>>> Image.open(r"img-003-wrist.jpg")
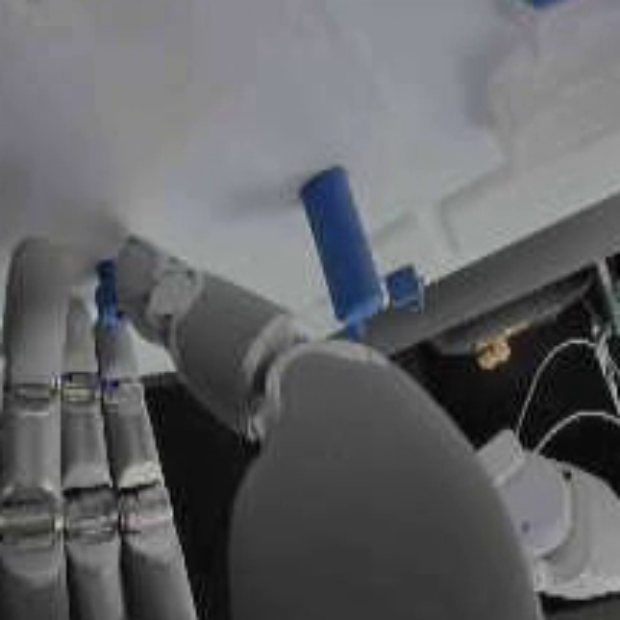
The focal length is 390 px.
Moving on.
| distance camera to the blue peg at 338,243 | 5 in. |
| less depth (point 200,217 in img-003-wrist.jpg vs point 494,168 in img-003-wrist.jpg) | Point 200,217 in img-003-wrist.jpg. |
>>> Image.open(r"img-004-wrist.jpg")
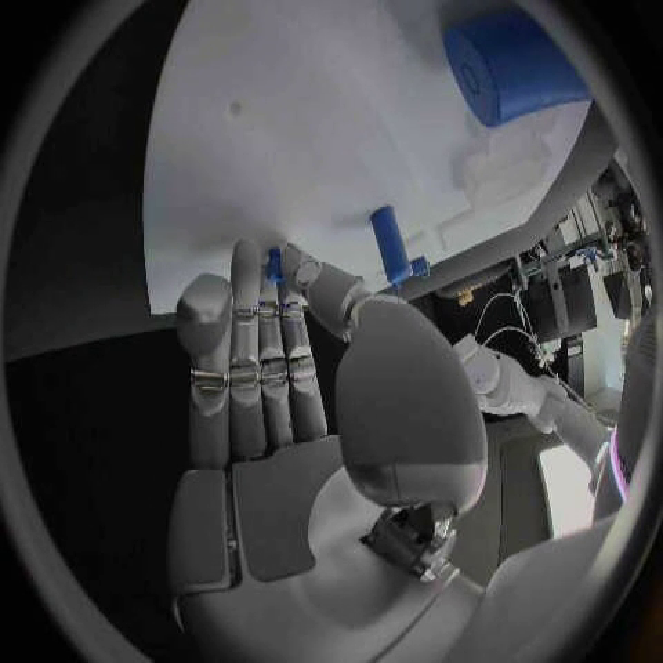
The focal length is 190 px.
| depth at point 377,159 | 3 in. |
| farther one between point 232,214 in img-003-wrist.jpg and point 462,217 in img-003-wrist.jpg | Point 462,217 in img-003-wrist.jpg. |
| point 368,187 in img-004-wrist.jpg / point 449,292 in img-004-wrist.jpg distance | 59 in. |
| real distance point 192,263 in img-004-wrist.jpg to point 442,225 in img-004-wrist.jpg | 9 in. |
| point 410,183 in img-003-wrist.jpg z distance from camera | 7 in. |
